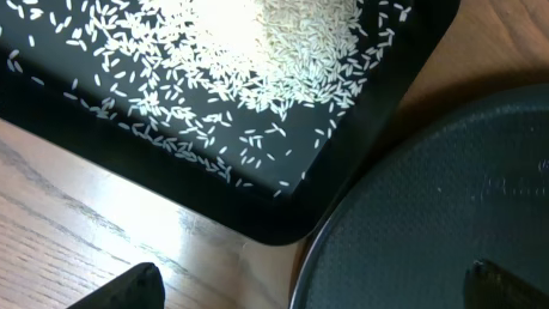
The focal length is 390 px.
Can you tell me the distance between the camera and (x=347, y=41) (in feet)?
0.772

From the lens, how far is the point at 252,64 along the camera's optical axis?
0.773 ft

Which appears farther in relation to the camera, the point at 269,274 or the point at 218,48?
the point at 269,274

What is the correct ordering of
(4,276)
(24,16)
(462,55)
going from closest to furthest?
(24,16), (462,55), (4,276)

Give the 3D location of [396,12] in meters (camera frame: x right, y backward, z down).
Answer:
(0.076, -0.232, -0.088)

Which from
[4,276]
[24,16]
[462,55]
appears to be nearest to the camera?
[24,16]

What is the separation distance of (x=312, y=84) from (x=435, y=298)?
0.195m

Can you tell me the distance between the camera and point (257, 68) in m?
0.237

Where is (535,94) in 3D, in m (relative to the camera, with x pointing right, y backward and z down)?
(0.178, -0.246, -0.041)

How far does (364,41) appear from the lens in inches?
9.29

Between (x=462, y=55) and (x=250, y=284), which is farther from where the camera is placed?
(x=250, y=284)

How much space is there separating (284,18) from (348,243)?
6.20 inches

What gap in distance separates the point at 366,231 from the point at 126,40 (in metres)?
0.196

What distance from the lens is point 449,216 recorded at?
274mm

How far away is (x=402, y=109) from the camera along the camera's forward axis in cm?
25.4

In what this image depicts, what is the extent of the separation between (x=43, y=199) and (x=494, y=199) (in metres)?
0.305

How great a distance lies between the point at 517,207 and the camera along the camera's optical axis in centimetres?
27.7

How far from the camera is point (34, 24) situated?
224mm

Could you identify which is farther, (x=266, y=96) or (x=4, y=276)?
(x=4, y=276)

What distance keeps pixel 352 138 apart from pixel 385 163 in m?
0.034

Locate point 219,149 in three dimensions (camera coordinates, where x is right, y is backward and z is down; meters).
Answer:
(-0.034, -0.251, -0.004)

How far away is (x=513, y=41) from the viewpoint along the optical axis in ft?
0.804

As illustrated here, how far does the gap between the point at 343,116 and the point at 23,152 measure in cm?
19.5
